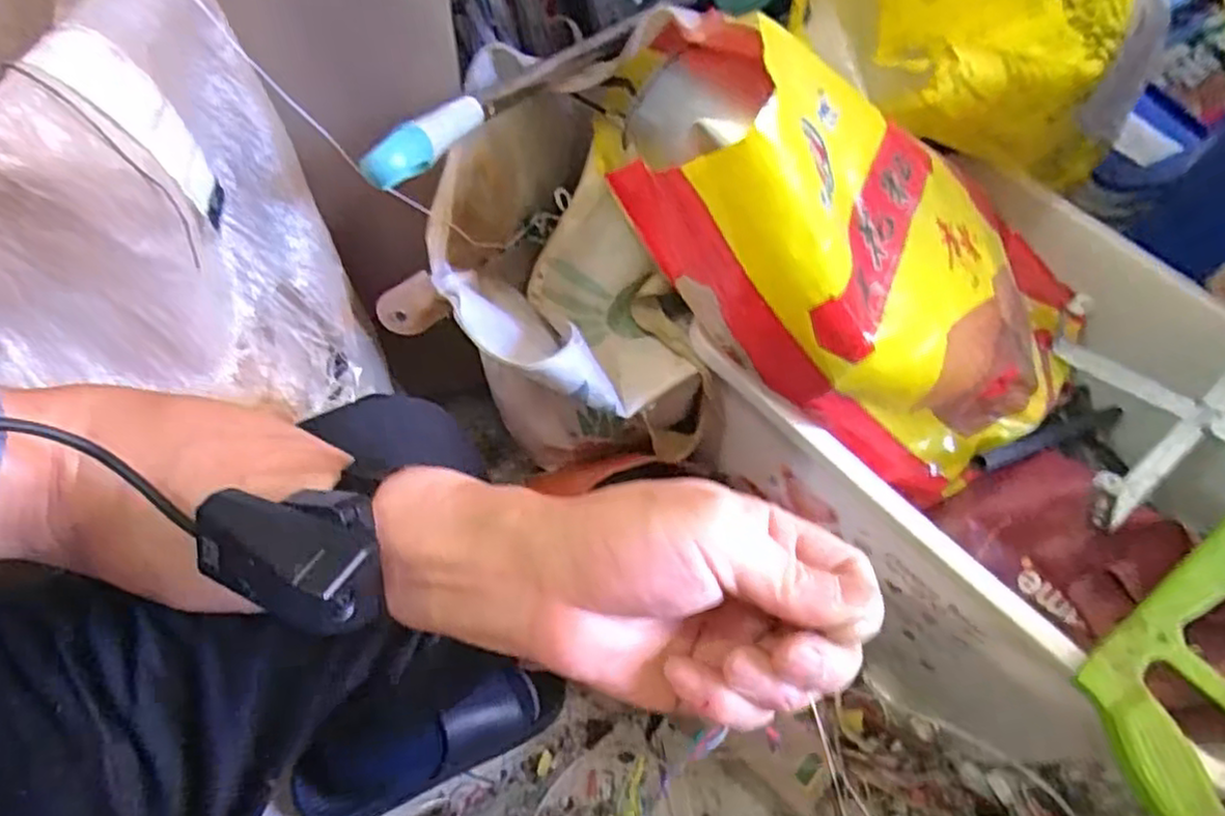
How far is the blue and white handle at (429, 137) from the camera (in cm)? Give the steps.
Edges: (366, 180), (482, 103)
True size ≈ 8.6 cm
Size in the image = √((482 - 366)² + (180 - 103)²) = 139 px
Focal length ≈ 720 px
Distance = focal length · true size / size in the image = 720 · 8.6 / 139 = 44.5 cm
